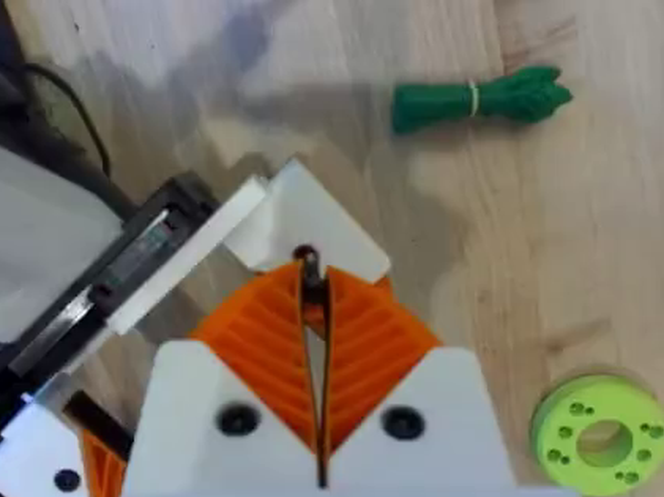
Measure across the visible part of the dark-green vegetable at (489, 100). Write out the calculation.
True span ~ 10.0 cm
Edges: (391, 114), (568, 89)
Span in pixels = sqrt((568 - 391)**2 + (114 - 89)**2) = 179 px
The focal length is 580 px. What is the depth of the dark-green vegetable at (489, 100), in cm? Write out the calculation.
Depth = focal length * true span / span in pixels = 580 * 10.0 / 179 = 32.4 cm
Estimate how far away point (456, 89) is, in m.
0.342
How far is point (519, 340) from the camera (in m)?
0.404
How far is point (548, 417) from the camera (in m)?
0.399
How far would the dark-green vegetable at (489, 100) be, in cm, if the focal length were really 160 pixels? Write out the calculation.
Depth = focal length * true span / span in pixels = 160 * 10.0 / 179 = 8.9 cm
